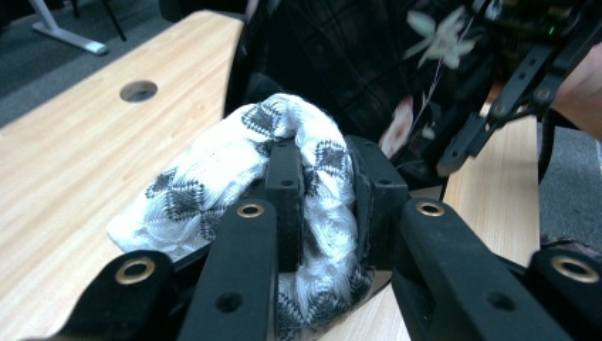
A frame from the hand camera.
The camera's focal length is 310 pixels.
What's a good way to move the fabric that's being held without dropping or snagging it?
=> Keep a gentle but firm pinch on the bunched part and lift it slowly so the loose folds don't catch.
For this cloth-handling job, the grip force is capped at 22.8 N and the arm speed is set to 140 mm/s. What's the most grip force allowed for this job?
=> The grip force is capped at 22.8 N.
At what distance from the camera does the white patterned cloth at <215, 186> appear, in cm?
=> 8.9 centimeters
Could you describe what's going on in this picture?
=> Black gripper fingers are pinching a bunched-up white cloth with a dark pattern above a light wooden table. Behind it are dark fabric with a pale floral print and part of another black mechanical device near someone's hand. Grey carpet shows beyond the table's edge.
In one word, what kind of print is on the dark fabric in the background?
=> Floral
